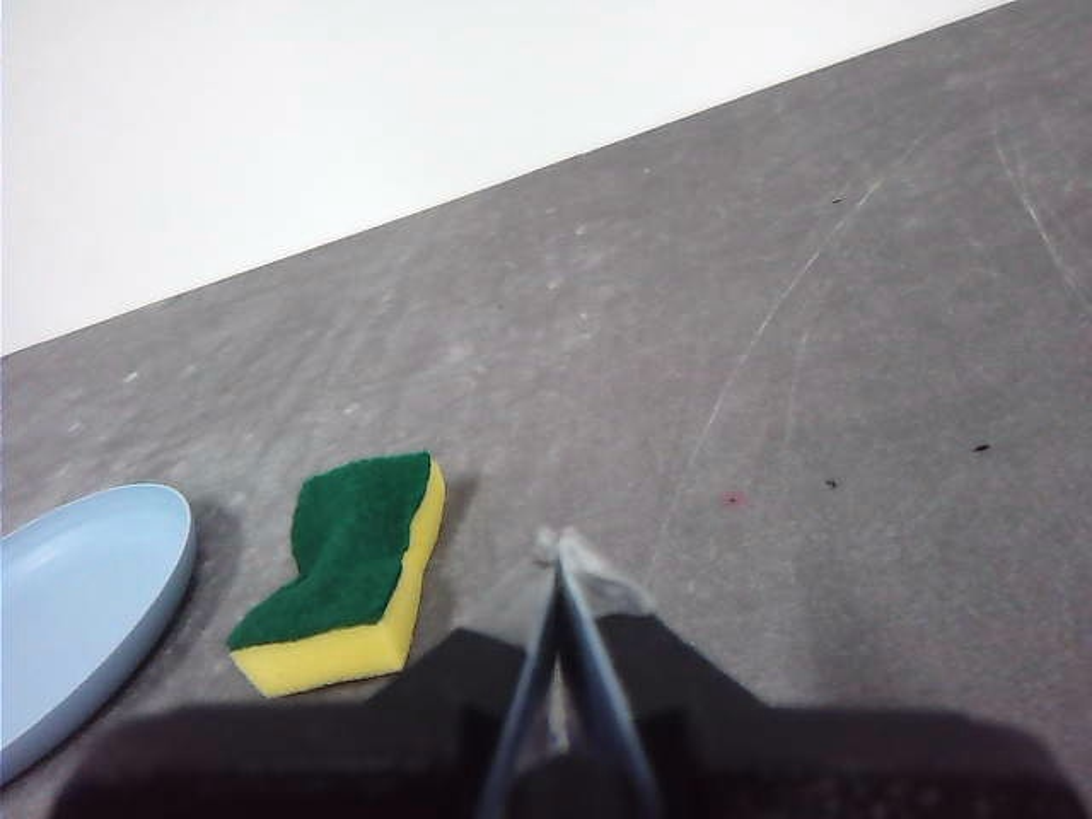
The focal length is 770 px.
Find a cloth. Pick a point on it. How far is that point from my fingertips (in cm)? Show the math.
Where the fingertips would meet: pixel (558, 555), depth ≈ 13.4 cm
Cloth: pixel (350, 572), depth ≈ 29.1 cm
Ahead = object depth - fingertip depth = 29.1 - 13.4 = 15.7 cm
Right of the fingertips ≈ -7.9 cm
Down from the fingertips ≈ 3.7 cm
Straight-line distance = √(ahead² + right² + down²) = √(15.7² + (-7.9)² + 3.7²) = 18.0 cm
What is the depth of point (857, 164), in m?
0.50
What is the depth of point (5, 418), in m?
0.71
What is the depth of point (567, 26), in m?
0.68
